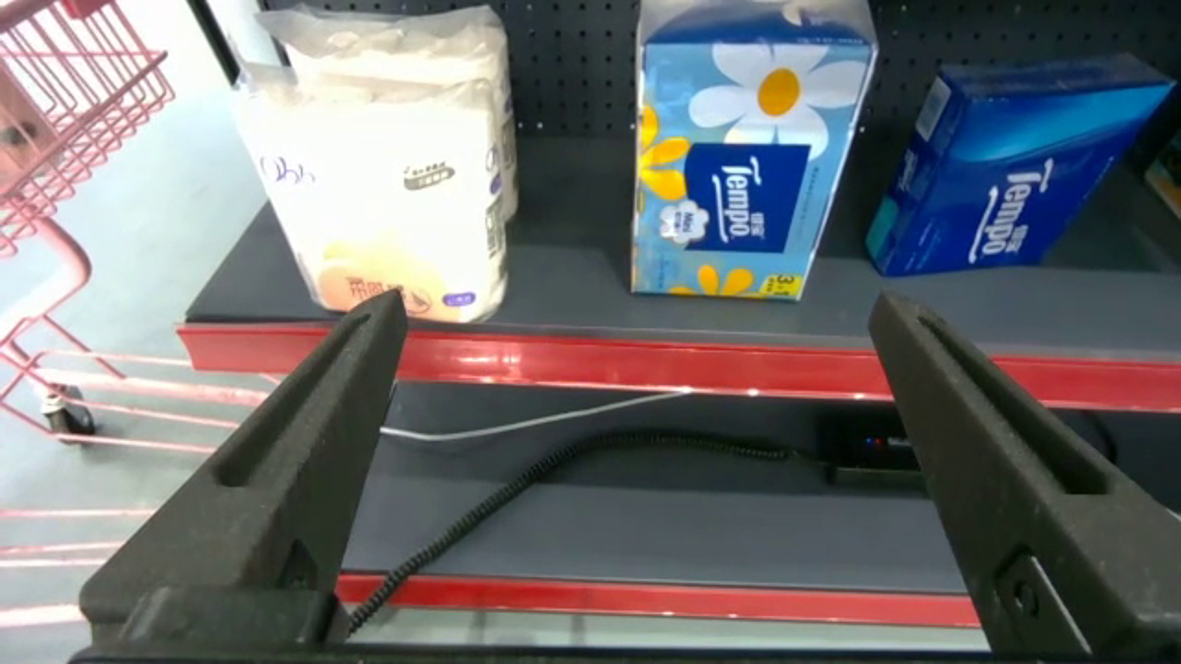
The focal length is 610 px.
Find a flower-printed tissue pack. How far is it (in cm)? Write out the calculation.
Position in the image: (757, 65)
Endpoints: (637, 146), (847, 150)
Size in the image = sqrt((847 - 637)**2 + (150 - 146)**2) = 210 px
Real size ~ 13.2 cm
Depth = focal length * real size / size in the image = 610 * 13.2 / 210 = 38.3 cm
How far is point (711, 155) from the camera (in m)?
0.390
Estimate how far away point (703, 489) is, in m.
0.806
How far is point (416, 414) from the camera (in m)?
0.899
